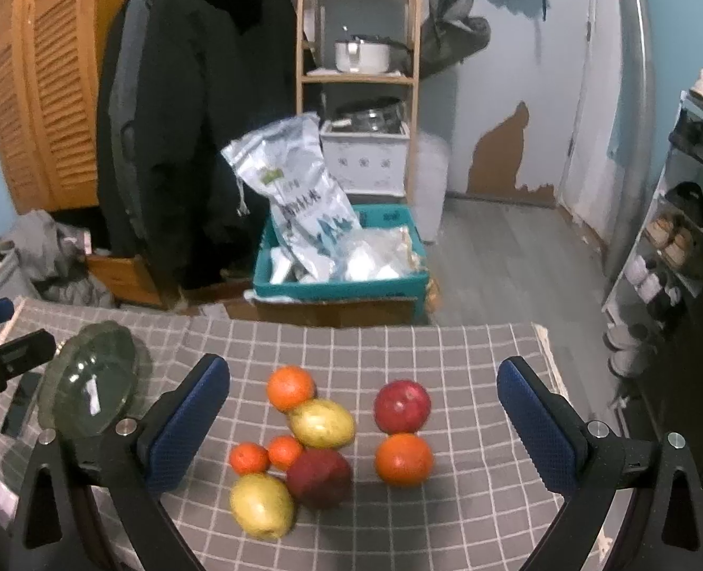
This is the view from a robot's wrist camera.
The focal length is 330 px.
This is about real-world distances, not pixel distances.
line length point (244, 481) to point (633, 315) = 136 cm.
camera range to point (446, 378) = 45 cm.
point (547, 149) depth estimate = 143 cm.
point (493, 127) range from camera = 140 cm.
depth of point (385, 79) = 68 cm.
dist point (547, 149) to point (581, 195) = 32 cm.
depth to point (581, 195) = 142 cm.
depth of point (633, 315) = 92 cm.
